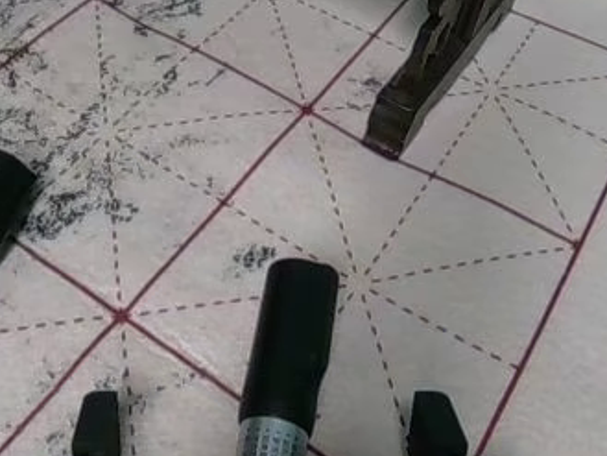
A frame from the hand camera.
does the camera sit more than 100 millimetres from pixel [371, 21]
yes
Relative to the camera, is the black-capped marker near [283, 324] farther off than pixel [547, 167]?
no
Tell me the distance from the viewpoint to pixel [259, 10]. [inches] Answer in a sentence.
The distance from the camera to pixel [259, 10] is 11.1 inches.
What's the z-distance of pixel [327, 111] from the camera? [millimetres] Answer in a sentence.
Pixel [327, 111] sits 255 millimetres from the camera.
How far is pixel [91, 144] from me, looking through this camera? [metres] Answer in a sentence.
Pixel [91, 144] lies at roughly 0.237 metres from the camera.
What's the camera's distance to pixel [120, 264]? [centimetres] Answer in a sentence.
Pixel [120, 264] sits 21.3 centimetres from the camera.
